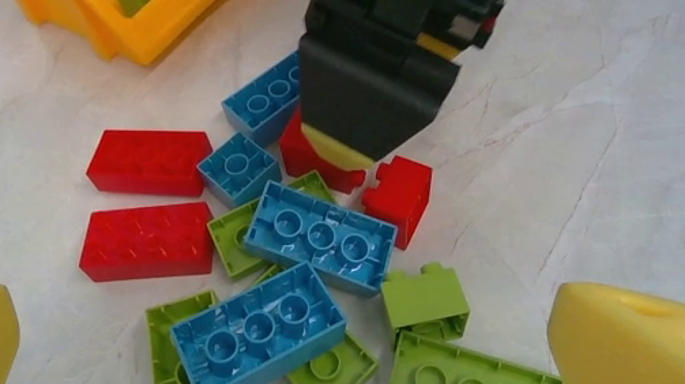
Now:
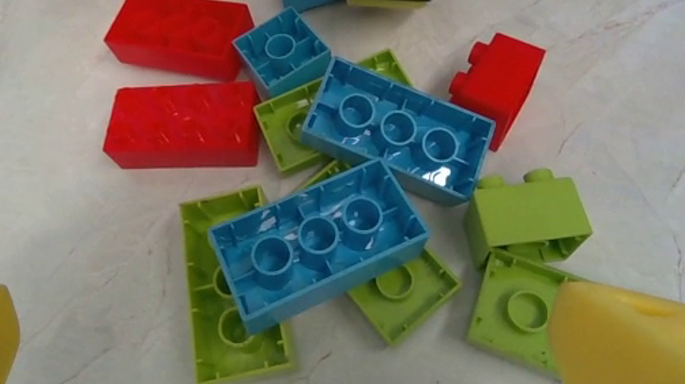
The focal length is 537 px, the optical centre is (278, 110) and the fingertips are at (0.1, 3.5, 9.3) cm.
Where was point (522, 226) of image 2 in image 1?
[418, 309]
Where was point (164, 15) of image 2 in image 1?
[136, 147]
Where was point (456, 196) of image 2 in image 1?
[370, 289]
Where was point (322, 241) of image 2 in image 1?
[263, 333]
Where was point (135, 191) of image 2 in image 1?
[106, 301]
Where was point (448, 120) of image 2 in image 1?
[363, 227]
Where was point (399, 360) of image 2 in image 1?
out of view
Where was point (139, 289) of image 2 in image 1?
out of view
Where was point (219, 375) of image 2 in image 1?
out of view
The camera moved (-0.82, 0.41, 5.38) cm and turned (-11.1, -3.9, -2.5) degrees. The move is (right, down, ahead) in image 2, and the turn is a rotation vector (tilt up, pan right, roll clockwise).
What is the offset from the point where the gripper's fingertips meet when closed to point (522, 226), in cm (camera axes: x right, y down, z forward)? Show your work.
In image 1: (418, 309)
Lens distortion: small
Corrected for the turn = (418, 309) rotated by (11.1, 3.9, 2.5) degrees = (443, 206)
Shift in x = 443 - 522 = -79 px
Pixels from centre = 443 - 278 = 165 px
Depth = (focal length * move right - pixels from centre * move ahead) / shift = (537 * (-0.82) - 165 * 5.38) / (-79) = (-440.34 - 887.7) / (-79) = -1328.04 / (-79) = 16.8 cm
Right of the camera = (x - centre x) * depth / focal length = (522 - 278) * 16.8 / 537 = 7.6 cm
Down from the camera = (y - centre y) * depth / focal length = (226 - 110) * 16.8 / 537 = 3.6 cm
From the fingertips = (right, down, depth) - fingertips = (7.6, 3.6, 16.8) - (0.1, 3.5, 9.3) = (7.5, 0.1, 7.5) cm
If I closed now, would that point be between the fingertips? no
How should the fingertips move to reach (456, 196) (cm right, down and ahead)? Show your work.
In image 1: (370, 289)
Lens distortion: small
Corrected for the turn = (370, 289) rotated by (11.1, 3.9, 2.5) degrees = (398, 185)
Shift in x = 398 - 456 = -58 px
Pixels from centre = 398 - 278 = 120 px
Depth = (focal length * move right - pixels from centre * move ahead) / shift = (537 * (-0.82) - 120 * 5.38) / (-58) = (-440.34 - 645.6) / (-58) = -1085.94 / (-58) = 18.7 cm
Right of the camera = (x - centre x) * depth / focal length = (456 - 278) * 18.7 / 537 = 6.2 cm
Down from the camera = (y - centre y) * depth / focal length = (196 - 110) * 18.7 / 537 = 3.0 cm
From the fingertips = (right, down, depth) - fingertips = (6.2, 3.0, 18.7) - (0.1, 3.5, 9.3) = (6.1, -0.5, 9.4) cm
If I closed now, would that point be between the fingertips? no
